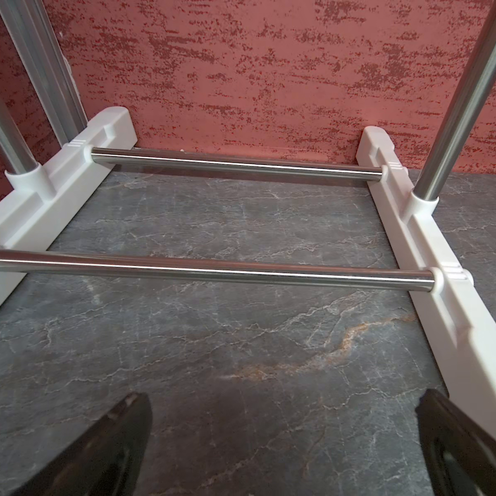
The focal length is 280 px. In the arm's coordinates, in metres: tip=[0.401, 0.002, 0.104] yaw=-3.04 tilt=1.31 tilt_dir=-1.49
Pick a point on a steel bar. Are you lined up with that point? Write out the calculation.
Steel bar: at (2, 261)
Spot straight below the gripper: (269, 471)
Offset right in the picture: about -0.200 m
Offset up in the picture: about 0.108 m
Picture right, in the arm's axes = (cos(yaw), sin(yaw)) = (cos(-3.04), sin(-3.04)) = (-0.995, -0.101)
Picture up, in the arm's axes = (-sin(yaw), cos(yaw)) = (0.101, -0.995)
Move = offset right * picture right + offset up * picture up = -0.200 * (-0.995, -0.101) + 0.108 * (0.101, -0.995) = (0.210, -0.087) m
Target = tip + move = (0.401, 0.002) + (0.210, -0.087) = (0.611, -0.085) m
Length of the move = sqrt(0.210^2 + (-0.087)^2) = 0.227 m
Lined up (within 0.02 m)? 0.227 >= 0.02, so no
